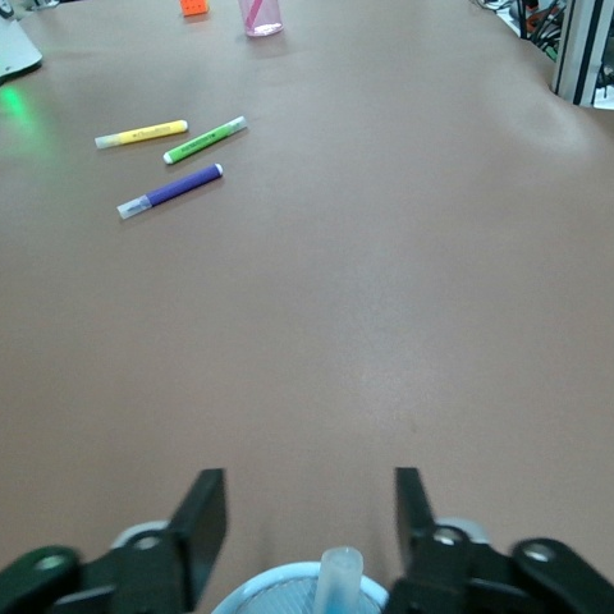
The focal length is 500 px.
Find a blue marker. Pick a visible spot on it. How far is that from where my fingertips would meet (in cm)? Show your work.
Where the fingertips would meet: pixel (309, 489), depth ~ 16.4 cm
Blue marker: pixel (209, 173), depth ~ 59.8 cm
Ahead = object depth - fingertip depth = 59.8 - 16.4 = 43.4 cm
Right of the fingertips ~ -15.0 cm
Down from the fingertips ~ -22.4 cm
Straight-line distance = sqrt(ahead**2 + right**2 + down**2) = sqrt(43.4**2 + (-15.0)**2 + (-22.4)**2) = 51.1 cm
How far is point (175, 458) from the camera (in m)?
0.335
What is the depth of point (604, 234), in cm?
45.5
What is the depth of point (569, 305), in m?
0.397
